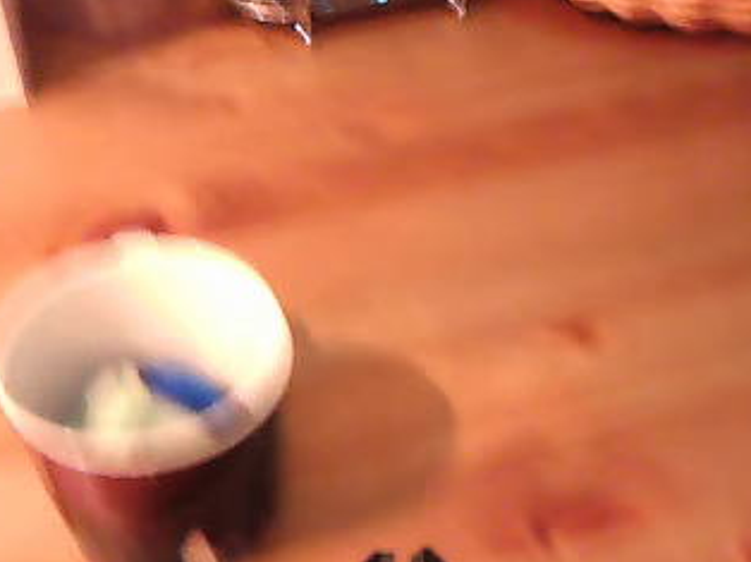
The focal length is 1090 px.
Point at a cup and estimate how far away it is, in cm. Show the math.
Location: (187, 486)
Opposite edges: (38, 468), (289, 328)
Apparent size = √((289 - 38)² + (468 - 328)²) = 287 px
Physical size ≈ 7.7 cm
Distance from the camera = focal length · physical size / apparent size = 1090 · 7.7 / 287 = 29.2 cm
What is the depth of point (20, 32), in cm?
56.0
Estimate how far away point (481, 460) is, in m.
0.37
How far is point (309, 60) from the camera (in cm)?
54.3
